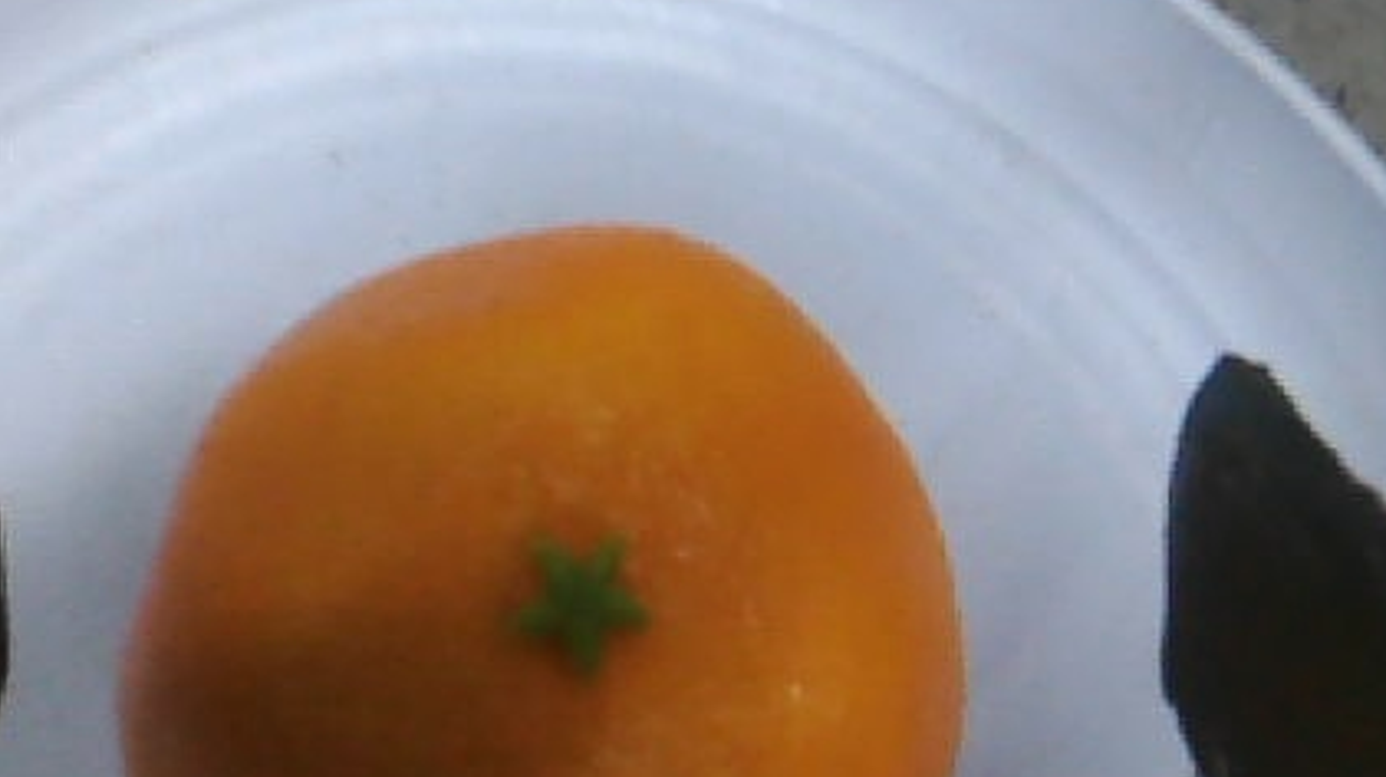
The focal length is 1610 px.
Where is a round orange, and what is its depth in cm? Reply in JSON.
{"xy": [541, 686], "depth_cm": 11.9}
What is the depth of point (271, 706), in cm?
12.1
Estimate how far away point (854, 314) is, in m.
0.197
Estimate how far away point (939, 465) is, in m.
0.191
